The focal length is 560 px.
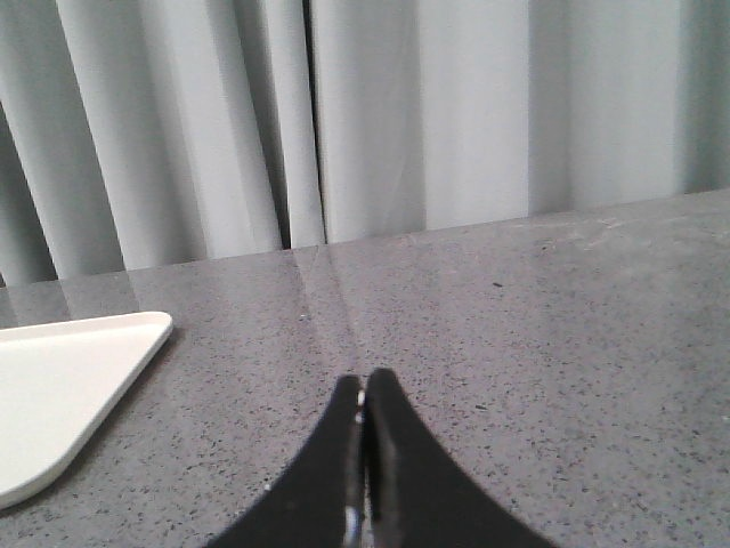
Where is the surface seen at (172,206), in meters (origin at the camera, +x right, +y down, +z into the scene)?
(-0.226, -0.065, 0.676)

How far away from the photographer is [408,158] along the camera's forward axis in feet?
2.190

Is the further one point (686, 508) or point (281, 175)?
point (281, 175)

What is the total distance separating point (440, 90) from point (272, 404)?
0.429m

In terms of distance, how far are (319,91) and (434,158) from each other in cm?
15.7

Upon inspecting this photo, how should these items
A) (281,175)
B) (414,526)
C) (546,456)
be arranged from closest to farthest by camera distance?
(414,526) → (546,456) → (281,175)

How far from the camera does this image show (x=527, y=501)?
0.239 meters

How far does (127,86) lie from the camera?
62.0 centimetres

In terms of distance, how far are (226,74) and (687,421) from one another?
1.690 feet

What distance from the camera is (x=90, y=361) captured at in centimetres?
43.0

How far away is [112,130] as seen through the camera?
619 millimetres

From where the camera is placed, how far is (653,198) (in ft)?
2.160

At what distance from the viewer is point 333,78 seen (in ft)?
1.950

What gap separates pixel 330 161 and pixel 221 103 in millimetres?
130

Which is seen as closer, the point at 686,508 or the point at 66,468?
the point at 686,508

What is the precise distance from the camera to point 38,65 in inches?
24.60

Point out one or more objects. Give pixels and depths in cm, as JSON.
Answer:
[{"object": "plate", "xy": [67, 387], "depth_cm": 39.4}]

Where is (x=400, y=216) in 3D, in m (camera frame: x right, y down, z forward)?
(0.048, -0.054, 0.685)
